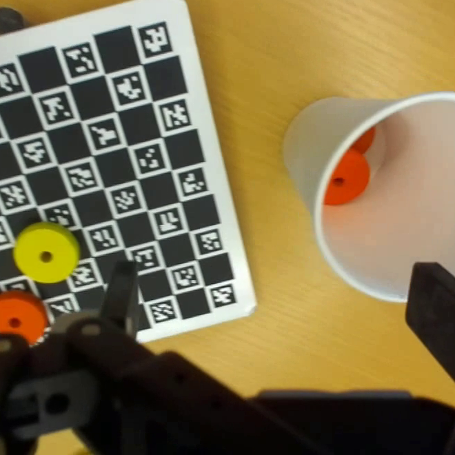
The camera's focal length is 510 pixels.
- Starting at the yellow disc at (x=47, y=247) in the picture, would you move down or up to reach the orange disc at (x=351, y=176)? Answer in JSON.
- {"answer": "up"}
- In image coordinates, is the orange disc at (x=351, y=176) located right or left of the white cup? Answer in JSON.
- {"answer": "left"}
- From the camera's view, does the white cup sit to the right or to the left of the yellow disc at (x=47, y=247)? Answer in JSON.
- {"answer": "right"}
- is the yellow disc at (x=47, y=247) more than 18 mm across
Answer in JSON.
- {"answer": true}
